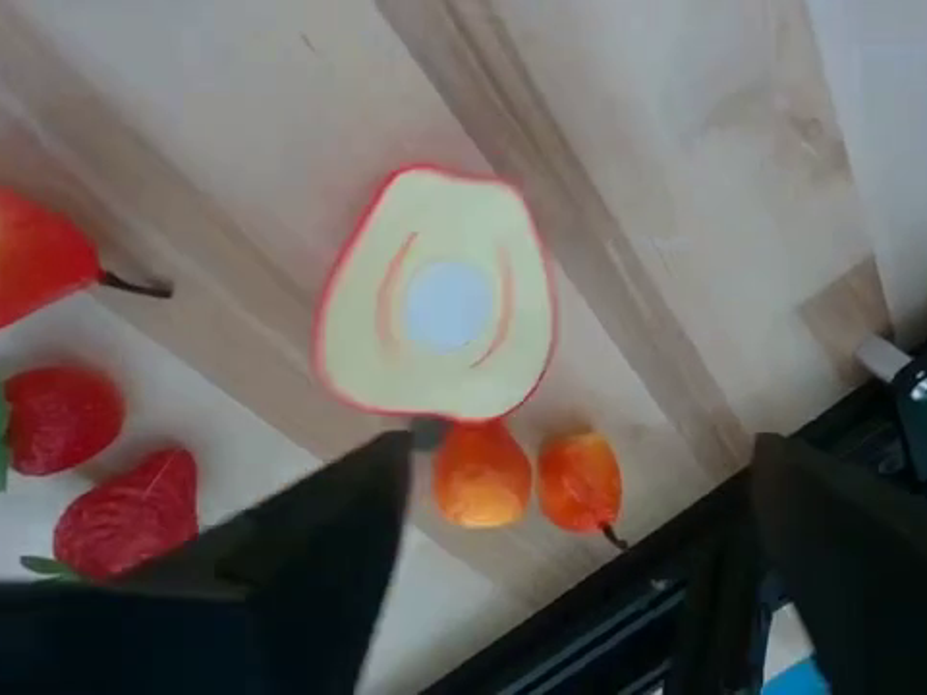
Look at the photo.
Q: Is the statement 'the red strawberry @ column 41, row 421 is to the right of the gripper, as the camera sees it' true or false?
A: False
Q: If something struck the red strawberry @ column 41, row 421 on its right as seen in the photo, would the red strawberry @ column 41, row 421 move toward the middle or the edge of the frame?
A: The edge
